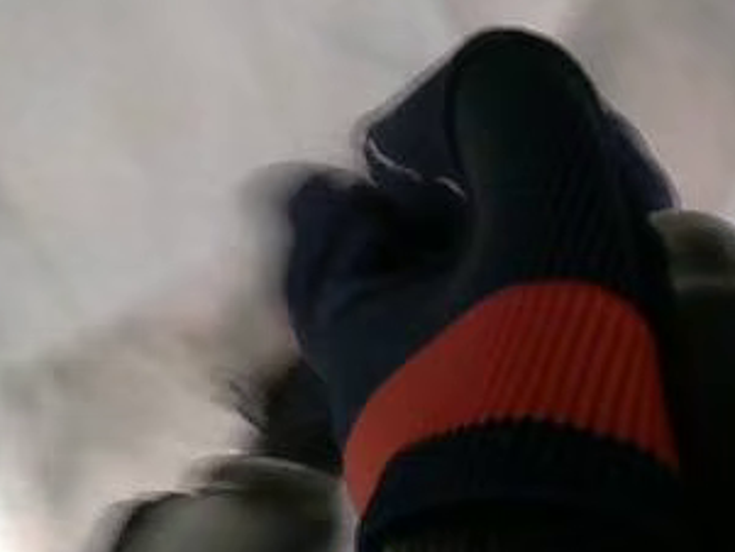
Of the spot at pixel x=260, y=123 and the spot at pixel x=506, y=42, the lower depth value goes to the spot at pixel x=506, y=42.
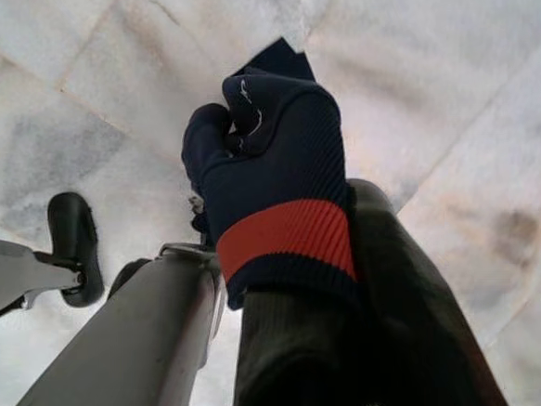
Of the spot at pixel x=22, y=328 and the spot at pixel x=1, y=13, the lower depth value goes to the spot at pixel x=1, y=13.
